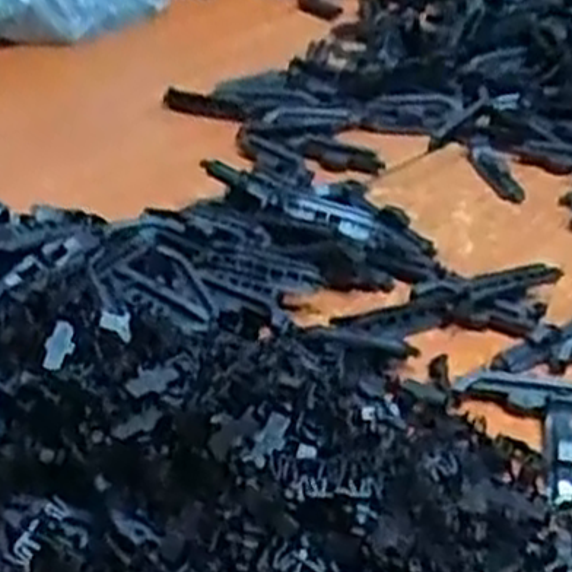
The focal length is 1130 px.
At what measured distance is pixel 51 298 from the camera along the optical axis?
0.549m

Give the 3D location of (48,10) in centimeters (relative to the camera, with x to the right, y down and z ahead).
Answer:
(-21.4, -24.8, 102.0)

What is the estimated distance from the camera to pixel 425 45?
0.937 metres

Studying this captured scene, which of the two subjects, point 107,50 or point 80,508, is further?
point 107,50

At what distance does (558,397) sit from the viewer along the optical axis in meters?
0.591

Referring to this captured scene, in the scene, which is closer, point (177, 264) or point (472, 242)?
point (177, 264)

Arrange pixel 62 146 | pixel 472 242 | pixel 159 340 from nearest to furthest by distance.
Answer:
pixel 159 340 → pixel 472 242 → pixel 62 146

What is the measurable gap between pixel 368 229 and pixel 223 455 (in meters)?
0.287

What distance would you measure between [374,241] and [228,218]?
94 mm

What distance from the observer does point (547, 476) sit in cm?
54.8

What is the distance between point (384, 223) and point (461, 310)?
94 millimetres

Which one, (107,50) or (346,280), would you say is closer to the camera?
(346,280)

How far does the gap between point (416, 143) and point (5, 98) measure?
36.1 centimetres

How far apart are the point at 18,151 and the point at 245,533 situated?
0.572 metres

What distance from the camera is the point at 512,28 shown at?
0.942 m

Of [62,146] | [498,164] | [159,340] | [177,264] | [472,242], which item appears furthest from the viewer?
[62,146]

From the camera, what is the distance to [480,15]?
96.5 centimetres

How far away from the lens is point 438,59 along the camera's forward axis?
91.9cm

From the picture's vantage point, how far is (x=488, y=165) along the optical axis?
825mm

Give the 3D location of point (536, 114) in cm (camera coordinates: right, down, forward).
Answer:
(18.9, -12.9, 84.5)

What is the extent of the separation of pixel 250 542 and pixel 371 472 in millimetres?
57

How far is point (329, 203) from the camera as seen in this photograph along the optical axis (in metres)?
0.738

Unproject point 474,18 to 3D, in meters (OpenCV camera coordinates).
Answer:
(0.162, -0.229, 0.961)
